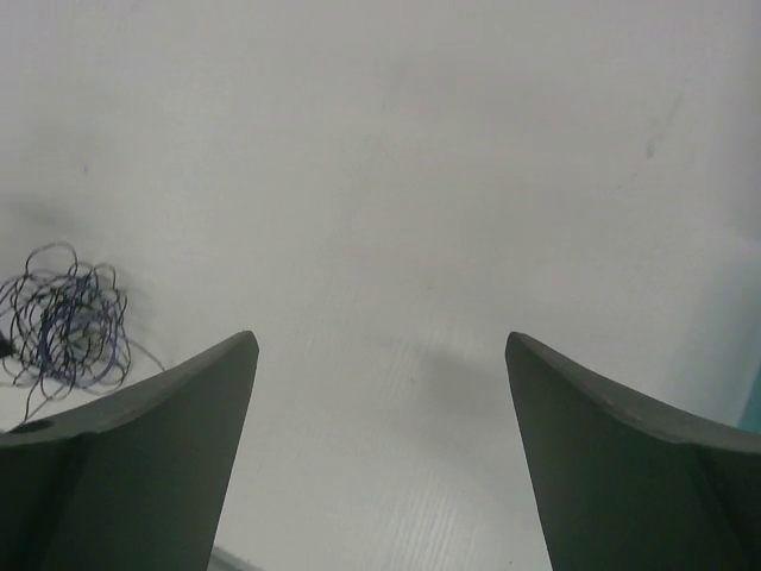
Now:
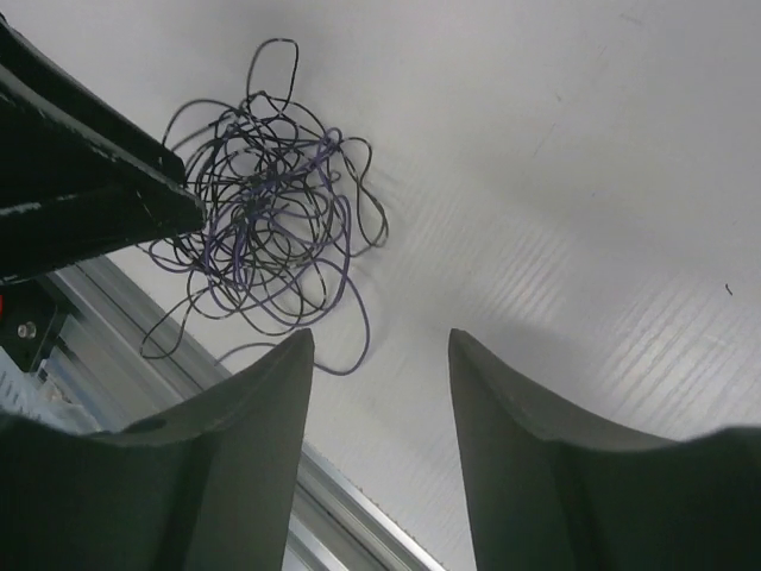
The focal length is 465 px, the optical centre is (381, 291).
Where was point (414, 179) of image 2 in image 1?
hidden
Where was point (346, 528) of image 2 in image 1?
out of view
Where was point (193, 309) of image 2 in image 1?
hidden
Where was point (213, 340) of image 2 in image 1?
hidden
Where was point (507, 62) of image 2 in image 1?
[284, 276]
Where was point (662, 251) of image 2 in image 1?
[380, 366]
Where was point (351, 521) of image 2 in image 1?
out of view
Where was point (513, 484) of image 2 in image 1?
on the gripper
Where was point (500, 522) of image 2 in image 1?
on the gripper
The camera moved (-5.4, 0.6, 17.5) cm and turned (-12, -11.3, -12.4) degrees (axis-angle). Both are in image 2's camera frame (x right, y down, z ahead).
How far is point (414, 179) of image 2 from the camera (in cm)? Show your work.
In image 1: hidden, so can't triangulate
Depth ≈ 24.5 cm
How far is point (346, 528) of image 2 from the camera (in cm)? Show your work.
In image 1: out of view, so can't triangulate
Depth ≈ 25.4 cm
